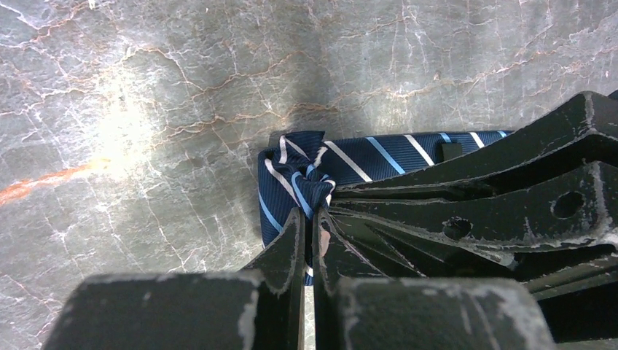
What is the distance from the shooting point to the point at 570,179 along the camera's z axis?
0.083 meters

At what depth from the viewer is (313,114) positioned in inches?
6.60

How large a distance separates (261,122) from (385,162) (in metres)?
0.075

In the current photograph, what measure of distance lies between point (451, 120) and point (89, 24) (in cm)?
19.6

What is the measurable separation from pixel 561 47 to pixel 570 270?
0.689ft

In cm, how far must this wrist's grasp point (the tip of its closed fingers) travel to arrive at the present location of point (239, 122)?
5.7

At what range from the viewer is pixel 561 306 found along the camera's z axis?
0.095 metres

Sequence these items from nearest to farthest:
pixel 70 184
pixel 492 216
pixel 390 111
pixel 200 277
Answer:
pixel 200 277 < pixel 492 216 < pixel 70 184 < pixel 390 111

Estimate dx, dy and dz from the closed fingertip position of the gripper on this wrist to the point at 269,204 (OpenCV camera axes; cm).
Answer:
(-1.9, -0.5, 0.0)

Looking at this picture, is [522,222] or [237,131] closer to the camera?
[522,222]

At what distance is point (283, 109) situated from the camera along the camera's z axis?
0.161m

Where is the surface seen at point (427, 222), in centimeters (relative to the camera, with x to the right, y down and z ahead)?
(4.1, 1.7, 11.5)

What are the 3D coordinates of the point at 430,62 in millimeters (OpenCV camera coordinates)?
(69, -67, 185)

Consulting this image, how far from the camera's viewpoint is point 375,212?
0.133 m

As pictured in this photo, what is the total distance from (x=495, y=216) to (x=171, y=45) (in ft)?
0.466

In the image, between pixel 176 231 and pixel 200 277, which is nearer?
pixel 200 277

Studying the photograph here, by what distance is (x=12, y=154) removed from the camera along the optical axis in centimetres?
12.6

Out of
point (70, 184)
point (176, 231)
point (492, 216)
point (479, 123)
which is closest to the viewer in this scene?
point (492, 216)

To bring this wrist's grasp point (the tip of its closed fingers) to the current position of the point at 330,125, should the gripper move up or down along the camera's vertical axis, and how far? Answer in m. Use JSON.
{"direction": "up", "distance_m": 0.046}

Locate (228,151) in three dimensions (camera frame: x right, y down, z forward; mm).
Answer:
(-43, -12, 157)

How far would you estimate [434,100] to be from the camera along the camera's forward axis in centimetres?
19.4

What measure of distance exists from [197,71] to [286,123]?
49 millimetres

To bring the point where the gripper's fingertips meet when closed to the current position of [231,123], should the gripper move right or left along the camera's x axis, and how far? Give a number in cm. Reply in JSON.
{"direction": "left", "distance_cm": 3.8}

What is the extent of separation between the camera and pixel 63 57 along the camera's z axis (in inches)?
4.86

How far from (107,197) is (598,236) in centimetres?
17.5

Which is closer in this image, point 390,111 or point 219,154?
point 219,154

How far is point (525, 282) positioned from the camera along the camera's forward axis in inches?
3.70
